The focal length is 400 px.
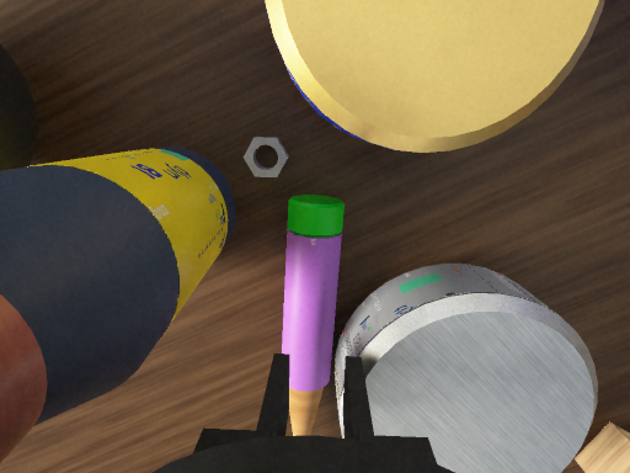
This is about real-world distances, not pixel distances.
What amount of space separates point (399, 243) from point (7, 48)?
0.146 metres

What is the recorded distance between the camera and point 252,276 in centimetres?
15.0

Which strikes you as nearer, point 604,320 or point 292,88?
point 292,88

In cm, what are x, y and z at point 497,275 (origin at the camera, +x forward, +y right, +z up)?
(14.0, 6.5, -1.4)

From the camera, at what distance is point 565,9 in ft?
0.311

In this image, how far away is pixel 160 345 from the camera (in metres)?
0.157

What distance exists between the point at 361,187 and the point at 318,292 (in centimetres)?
4.0

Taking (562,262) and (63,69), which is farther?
(562,262)

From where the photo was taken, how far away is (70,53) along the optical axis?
12.8 cm

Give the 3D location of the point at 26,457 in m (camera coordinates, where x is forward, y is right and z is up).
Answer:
(0.171, -0.124, -0.095)

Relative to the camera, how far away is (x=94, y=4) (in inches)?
4.89

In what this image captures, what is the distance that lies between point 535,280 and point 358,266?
0.068 m

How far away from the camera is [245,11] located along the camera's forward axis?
0.412 ft

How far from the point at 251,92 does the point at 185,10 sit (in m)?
0.032

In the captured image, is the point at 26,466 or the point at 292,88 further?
the point at 26,466

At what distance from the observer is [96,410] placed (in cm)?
16.5

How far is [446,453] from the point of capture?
130 millimetres
